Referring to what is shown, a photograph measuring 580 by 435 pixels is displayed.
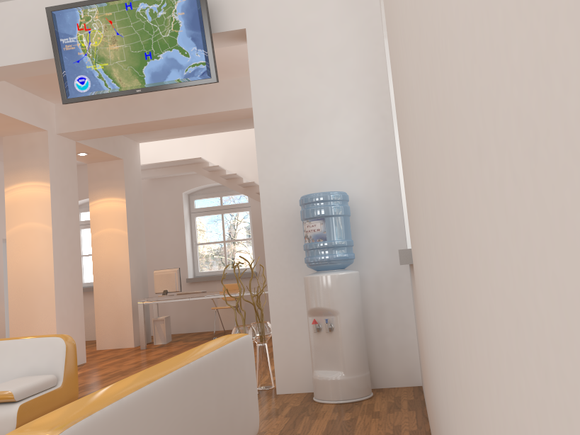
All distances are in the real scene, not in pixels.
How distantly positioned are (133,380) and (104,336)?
340 inches

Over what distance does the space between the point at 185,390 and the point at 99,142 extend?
7.89 metres

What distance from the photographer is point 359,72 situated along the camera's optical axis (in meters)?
5.02

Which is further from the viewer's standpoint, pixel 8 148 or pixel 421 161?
pixel 8 148

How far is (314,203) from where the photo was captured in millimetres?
4581

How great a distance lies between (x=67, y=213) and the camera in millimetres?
8240

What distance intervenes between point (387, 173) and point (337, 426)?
202 centimetres

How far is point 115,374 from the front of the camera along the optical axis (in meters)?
6.95

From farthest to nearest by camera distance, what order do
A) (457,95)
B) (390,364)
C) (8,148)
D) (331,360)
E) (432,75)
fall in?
1. (8,148)
2. (390,364)
3. (331,360)
4. (432,75)
5. (457,95)

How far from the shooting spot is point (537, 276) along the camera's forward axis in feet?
1.07

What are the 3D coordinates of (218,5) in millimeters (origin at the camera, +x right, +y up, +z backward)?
(-607, 1801, -5273)

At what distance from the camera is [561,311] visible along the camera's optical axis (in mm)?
285

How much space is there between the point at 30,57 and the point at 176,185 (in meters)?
6.48

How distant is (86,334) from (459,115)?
1239 cm

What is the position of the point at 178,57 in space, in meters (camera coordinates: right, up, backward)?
(-0.92, 1.33, -5.17)

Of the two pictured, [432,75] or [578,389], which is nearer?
[578,389]

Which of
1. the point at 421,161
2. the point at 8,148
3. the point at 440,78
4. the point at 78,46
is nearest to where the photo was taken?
the point at 440,78

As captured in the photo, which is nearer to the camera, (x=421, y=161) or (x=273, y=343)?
(x=421, y=161)

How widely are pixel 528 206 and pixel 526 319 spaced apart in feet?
0.26

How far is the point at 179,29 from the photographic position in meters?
5.13

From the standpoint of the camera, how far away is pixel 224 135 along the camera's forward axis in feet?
39.0

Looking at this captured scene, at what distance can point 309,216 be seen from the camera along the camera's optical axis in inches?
181

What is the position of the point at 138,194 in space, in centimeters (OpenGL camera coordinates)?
(-256, 39, -1060)
